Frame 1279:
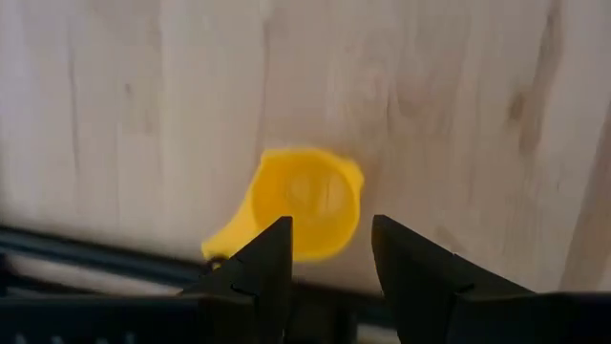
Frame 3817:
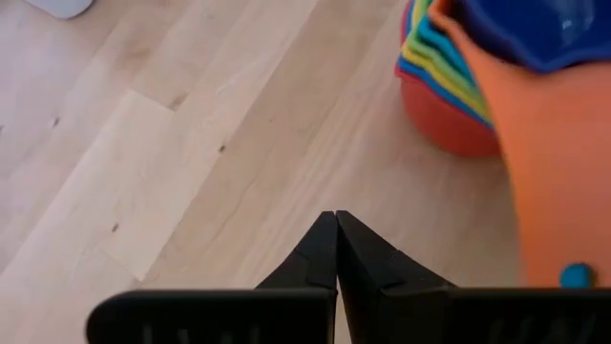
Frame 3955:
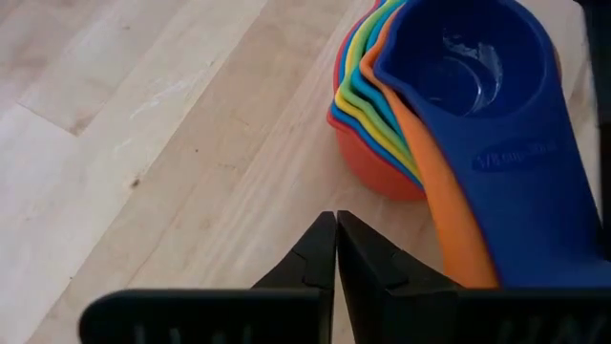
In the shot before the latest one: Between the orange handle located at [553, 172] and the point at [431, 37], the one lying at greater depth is the point at [431, 37].
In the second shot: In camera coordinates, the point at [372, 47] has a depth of 186 mm.
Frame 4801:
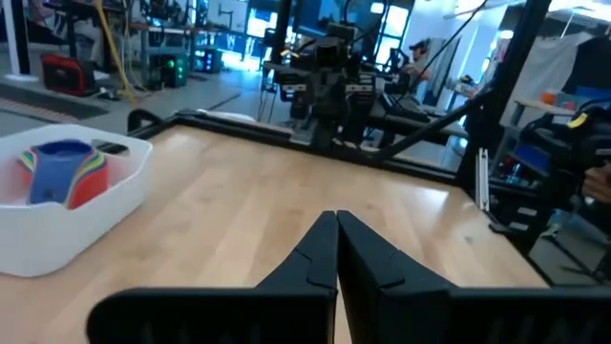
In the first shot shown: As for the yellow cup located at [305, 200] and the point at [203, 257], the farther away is the point at [203, 257].
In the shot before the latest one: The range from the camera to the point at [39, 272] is 151 mm.
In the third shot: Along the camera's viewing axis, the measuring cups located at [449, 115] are 96 mm out.
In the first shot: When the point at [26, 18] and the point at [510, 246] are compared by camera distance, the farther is the point at [26, 18].
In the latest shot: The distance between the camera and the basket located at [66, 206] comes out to 303 mm.
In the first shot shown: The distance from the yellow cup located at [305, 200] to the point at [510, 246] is 156 mm.
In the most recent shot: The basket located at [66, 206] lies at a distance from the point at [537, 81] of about 4377 mm.
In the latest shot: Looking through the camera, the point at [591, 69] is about 2957 mm away.
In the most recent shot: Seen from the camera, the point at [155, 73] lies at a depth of 4124 mm.
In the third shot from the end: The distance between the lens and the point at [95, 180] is 204 mm.
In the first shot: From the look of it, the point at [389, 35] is 217 mm from the camera.
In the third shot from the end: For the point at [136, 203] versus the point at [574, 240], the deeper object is the point at [136, 203].
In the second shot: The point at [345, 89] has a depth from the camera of 182 mm.
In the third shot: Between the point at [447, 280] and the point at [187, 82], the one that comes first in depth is the point at [447, 280].
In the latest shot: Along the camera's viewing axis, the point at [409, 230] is 505 mm out.
